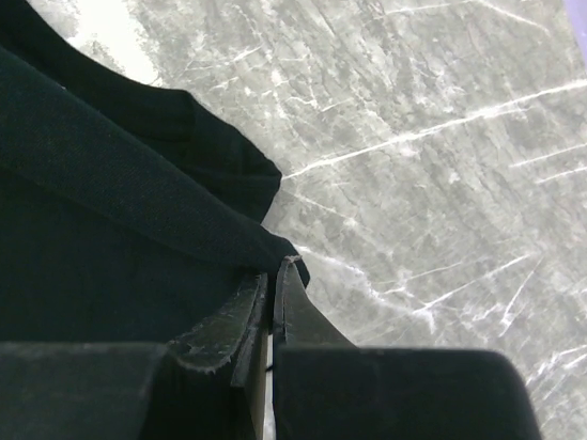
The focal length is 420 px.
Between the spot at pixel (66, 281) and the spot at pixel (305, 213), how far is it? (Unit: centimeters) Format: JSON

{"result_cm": 14.2}

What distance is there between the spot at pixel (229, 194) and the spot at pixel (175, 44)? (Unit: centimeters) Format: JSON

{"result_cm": 8.8}

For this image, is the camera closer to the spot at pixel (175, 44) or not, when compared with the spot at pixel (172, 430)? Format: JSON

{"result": false}

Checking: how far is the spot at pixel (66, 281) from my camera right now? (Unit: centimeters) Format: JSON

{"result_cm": 23.1}

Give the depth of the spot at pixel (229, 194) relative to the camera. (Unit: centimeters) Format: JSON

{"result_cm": 24.8}

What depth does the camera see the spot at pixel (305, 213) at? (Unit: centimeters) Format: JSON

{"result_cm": 26.2}

